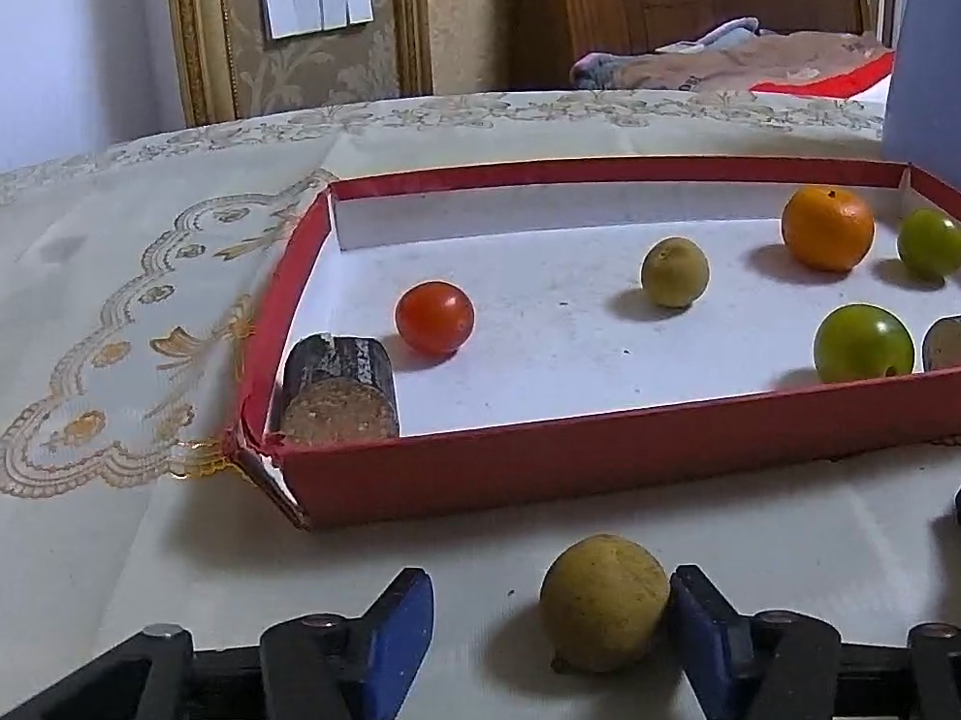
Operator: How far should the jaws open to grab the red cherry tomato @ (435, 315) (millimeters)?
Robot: 27 millimeters
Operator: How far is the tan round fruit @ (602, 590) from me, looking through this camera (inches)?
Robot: Maybe 5.3 inches.
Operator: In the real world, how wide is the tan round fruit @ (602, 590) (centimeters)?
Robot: Close to 2.4 centimeters.
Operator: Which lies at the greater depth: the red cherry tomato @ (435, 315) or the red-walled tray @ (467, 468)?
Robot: It's the red cherry tomato.
